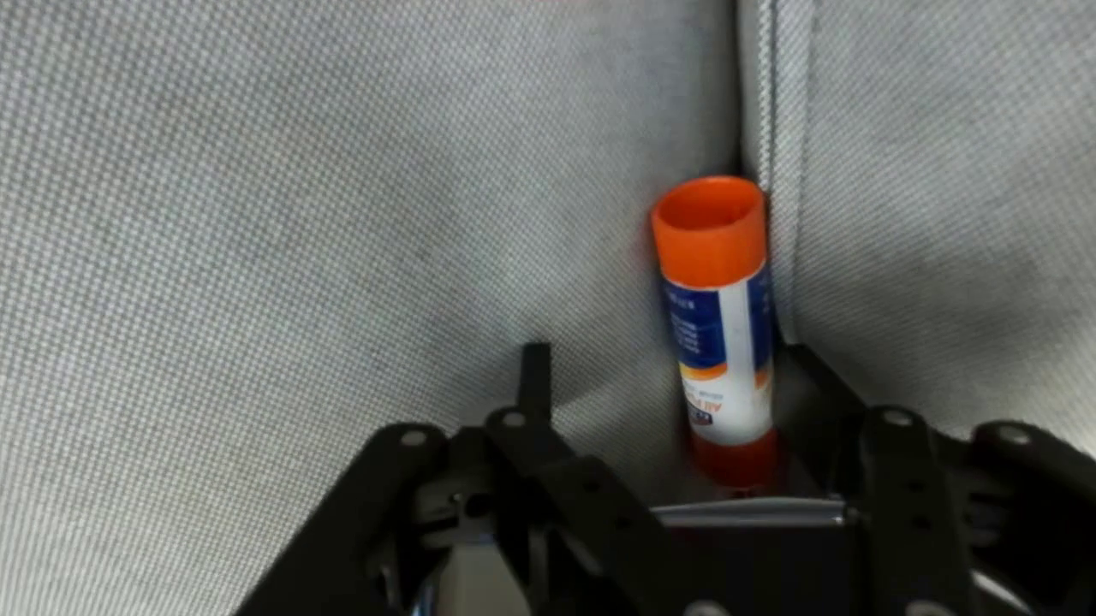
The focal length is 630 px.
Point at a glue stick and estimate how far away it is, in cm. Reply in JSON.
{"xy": [718, 326], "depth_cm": 16.4}
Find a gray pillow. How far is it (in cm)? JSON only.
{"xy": [300, 256], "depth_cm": 11.7}
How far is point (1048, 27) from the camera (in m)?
0.090
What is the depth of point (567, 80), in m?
0.129
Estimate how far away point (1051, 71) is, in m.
0.093
